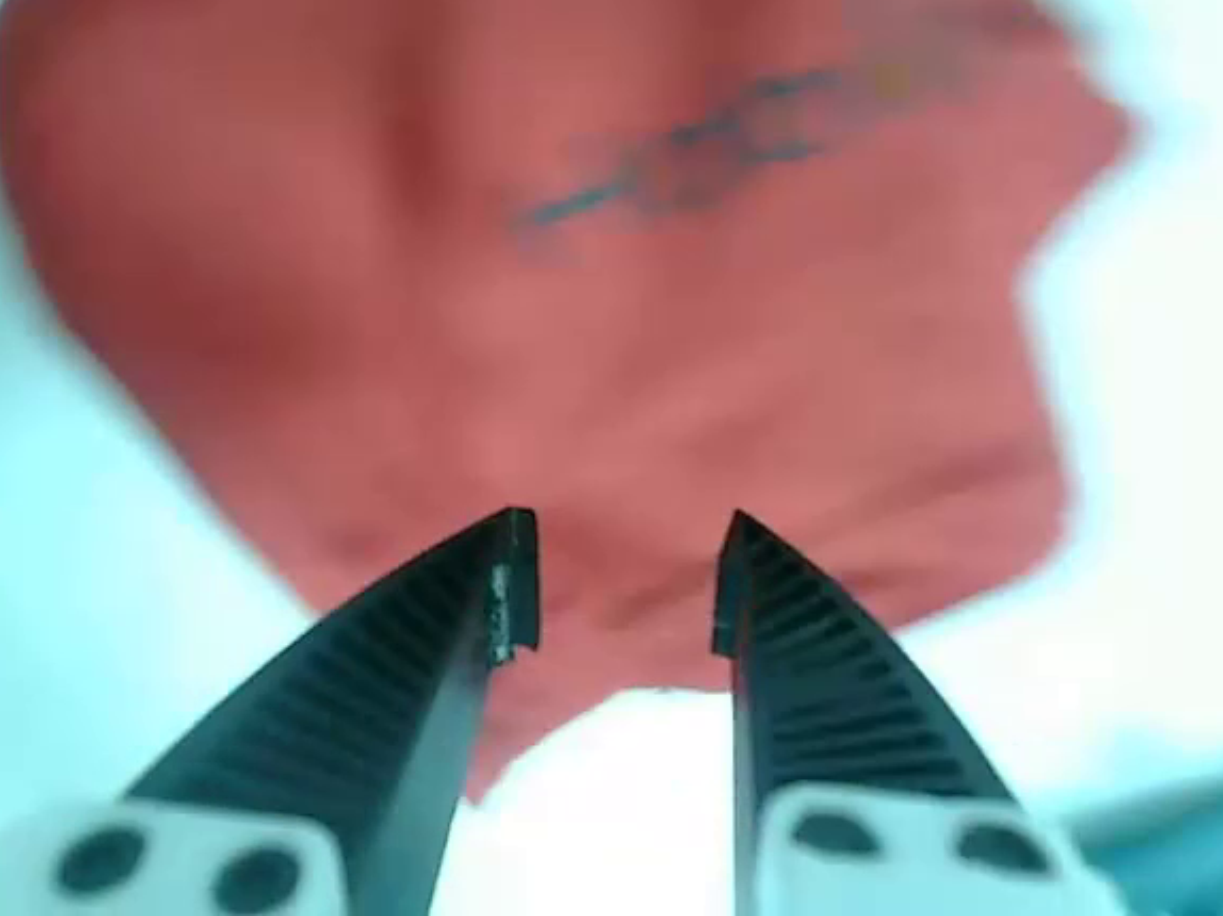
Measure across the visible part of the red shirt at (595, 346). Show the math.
Actual size ≈ 17.7 cm
Edge pixels: (88, 346), (1025, 346)
Size in pixels = 1025 - 88 = 937 px
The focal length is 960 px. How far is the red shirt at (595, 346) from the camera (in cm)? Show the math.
Depth = focal length · actual size / size in pixels = 960 · 17.7 / 937 = 18.1 cm
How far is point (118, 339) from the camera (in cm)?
18.1
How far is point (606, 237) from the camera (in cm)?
17.5
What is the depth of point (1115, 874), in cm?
22.2
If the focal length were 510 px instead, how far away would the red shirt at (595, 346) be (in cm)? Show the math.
Depth = focal length · actual size / size in pixels = 510 · 17.7 / 937 = 9.6 cm
